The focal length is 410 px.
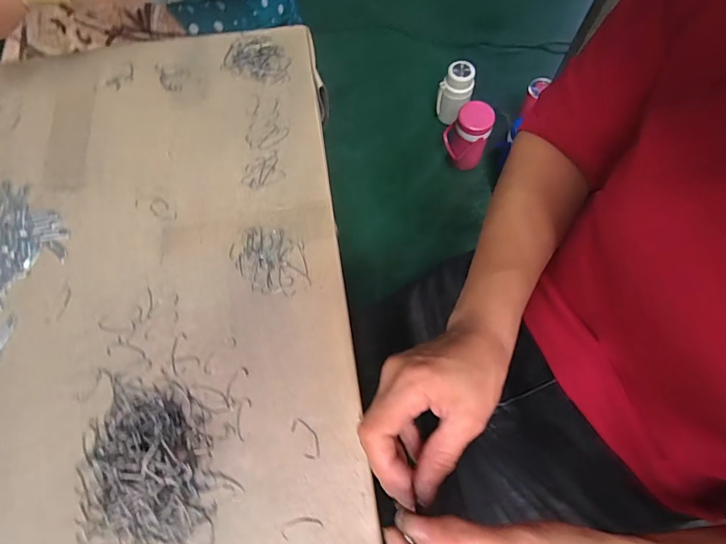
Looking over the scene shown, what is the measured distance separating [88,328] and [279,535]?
0.264 meters

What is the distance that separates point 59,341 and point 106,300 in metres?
0.056

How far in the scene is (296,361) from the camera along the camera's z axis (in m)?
0.385

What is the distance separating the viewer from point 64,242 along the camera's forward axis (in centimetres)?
43.4

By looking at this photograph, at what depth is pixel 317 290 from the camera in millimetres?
411

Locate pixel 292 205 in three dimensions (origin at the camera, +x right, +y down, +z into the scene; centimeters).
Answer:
(-7.6, -7.2, 44.4)

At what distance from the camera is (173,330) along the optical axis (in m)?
0.396

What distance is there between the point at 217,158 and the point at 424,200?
963 mm

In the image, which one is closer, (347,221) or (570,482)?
(570,482)

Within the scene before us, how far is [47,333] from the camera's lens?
1.309 ft

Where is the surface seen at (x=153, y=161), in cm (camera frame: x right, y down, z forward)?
(-24.0, -12.7, 47.1)

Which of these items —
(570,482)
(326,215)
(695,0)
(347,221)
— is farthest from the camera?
(347,221)

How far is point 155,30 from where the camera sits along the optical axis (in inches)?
22.57

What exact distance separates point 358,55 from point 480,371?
5.417 feet

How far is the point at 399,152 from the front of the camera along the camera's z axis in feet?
4.860

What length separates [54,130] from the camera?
488 mm

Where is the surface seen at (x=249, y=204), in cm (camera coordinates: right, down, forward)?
(-12.4, -7.4, 44.8)

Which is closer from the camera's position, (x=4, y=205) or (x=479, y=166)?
(x=4, y=205)

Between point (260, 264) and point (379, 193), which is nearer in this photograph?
point (260, 264)

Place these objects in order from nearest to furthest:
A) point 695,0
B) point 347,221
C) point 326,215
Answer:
point 695,0 < point 326,215 < point 347,221

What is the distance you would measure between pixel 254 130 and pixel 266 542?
417 mm

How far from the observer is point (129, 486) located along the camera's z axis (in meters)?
0.328

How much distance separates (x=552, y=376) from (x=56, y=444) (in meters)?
0.432
